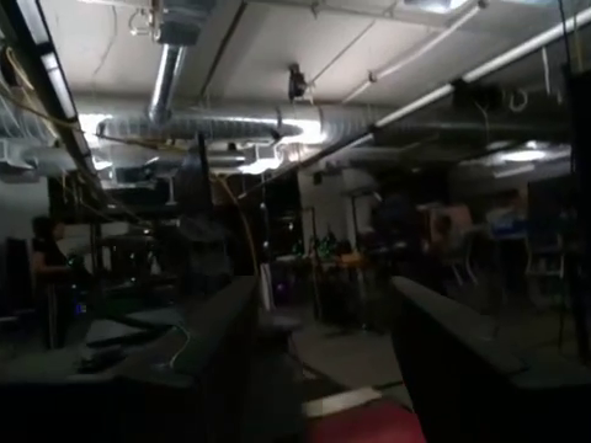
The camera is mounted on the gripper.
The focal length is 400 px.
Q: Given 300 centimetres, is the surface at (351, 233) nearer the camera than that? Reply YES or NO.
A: NO
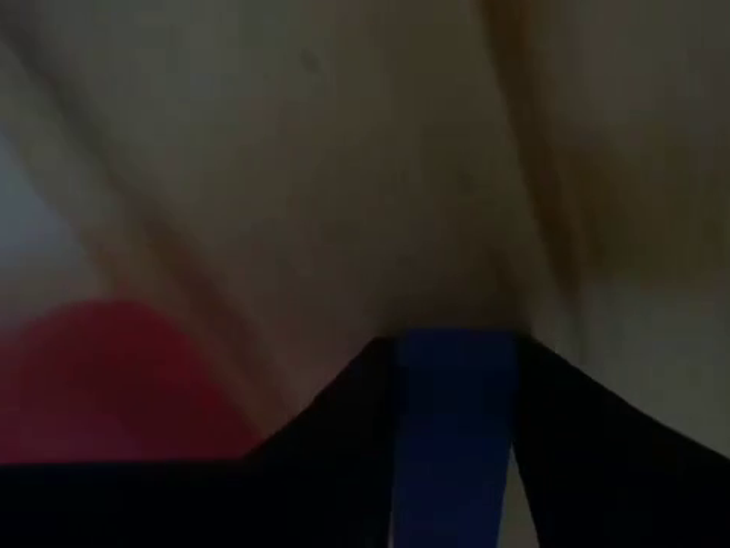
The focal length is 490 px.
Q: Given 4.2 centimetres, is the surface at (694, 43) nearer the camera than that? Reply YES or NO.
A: NO
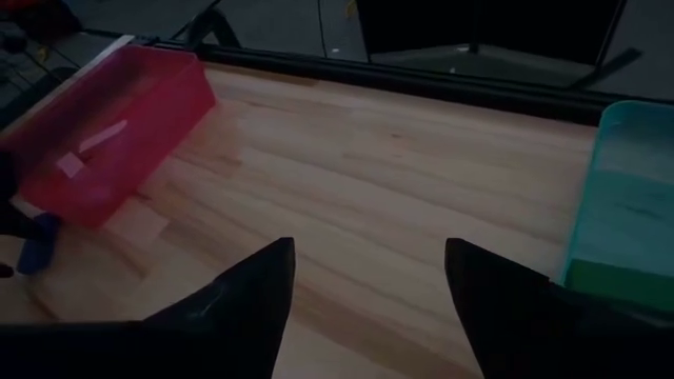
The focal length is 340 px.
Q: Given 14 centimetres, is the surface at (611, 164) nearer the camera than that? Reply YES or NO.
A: NO
